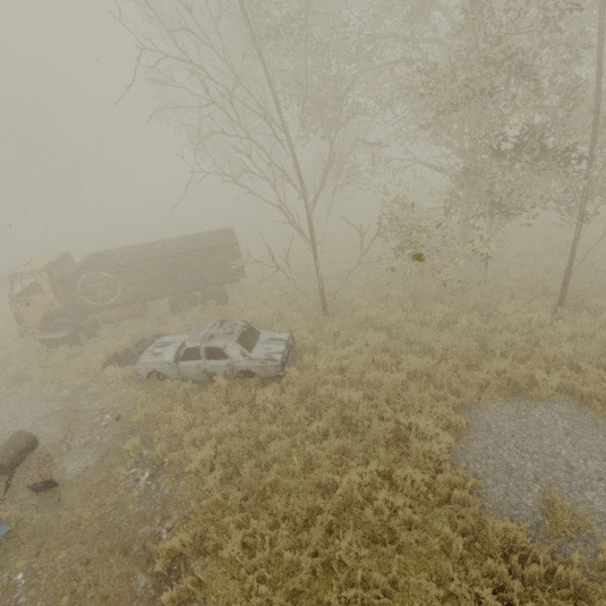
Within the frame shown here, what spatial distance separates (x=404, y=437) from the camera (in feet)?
23.6

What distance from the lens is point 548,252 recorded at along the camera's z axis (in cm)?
1441

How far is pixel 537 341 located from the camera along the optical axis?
9.42m

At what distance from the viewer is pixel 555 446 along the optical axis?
6572 mm

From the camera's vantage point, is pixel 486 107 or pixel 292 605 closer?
pixel 292 605

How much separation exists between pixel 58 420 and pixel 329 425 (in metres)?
7.26

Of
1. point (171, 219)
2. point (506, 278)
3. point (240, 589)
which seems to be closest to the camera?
point (240, 589)

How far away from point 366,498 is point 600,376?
19.6 ft

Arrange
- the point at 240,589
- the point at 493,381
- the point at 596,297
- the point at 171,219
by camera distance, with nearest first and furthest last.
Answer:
the point at 240,589, the point at 493,381, the point at 596,297, the point at 171,219

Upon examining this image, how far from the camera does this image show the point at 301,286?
15367mm

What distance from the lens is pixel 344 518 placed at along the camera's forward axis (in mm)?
5903

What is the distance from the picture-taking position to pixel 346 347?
10592 mm

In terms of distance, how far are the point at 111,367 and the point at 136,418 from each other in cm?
366

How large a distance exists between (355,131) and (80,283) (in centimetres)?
1865

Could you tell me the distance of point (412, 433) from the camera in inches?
273

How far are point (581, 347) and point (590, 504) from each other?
4.55 m

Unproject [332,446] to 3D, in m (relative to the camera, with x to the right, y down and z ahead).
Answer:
(0.58, 2.81, 6.90)

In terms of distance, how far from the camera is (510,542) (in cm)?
511

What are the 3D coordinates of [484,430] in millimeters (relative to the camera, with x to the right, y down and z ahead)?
(3680, 2606, 7151)

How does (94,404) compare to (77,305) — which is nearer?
(94,404)

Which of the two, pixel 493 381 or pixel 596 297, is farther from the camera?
pixel 596 297
